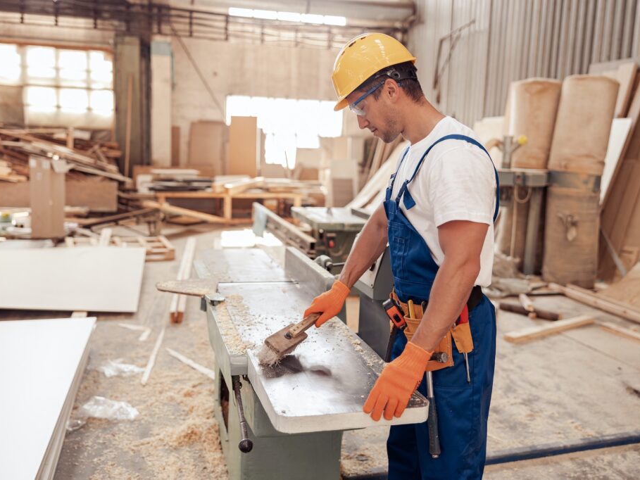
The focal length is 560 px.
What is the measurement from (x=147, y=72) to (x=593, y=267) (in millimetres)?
8373

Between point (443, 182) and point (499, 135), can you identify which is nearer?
point (443, 182)

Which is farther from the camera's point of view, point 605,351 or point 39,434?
point 605,351

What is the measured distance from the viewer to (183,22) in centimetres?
1044

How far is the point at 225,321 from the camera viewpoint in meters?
2.02

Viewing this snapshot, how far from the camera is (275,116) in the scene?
11223 mm

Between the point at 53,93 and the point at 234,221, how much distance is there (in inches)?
167

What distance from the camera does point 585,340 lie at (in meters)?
4.22

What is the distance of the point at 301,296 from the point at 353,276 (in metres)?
0.43

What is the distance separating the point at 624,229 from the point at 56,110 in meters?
9.34

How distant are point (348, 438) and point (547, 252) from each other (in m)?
3.90

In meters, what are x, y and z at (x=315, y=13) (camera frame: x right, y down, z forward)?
(-0.08, -3.92, 9.66)

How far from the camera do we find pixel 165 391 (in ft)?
10.5

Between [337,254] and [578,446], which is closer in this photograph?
[578,446]

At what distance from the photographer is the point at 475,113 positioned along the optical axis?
28.4ft

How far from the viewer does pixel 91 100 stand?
1024cm

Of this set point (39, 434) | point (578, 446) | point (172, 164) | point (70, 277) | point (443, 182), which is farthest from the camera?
point (172, 164)

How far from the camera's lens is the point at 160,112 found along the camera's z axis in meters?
10.4

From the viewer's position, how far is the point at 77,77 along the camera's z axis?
33.3ft

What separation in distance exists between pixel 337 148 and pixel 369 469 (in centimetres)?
920

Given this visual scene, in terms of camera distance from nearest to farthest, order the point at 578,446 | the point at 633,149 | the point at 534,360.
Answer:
the point at 578,446
the point at 534,360
the point at 633,149

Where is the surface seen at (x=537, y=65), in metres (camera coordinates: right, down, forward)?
(2.80, -2.25, 7.18)

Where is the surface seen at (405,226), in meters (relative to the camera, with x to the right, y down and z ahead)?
(0.25, -0.04, 1.62)
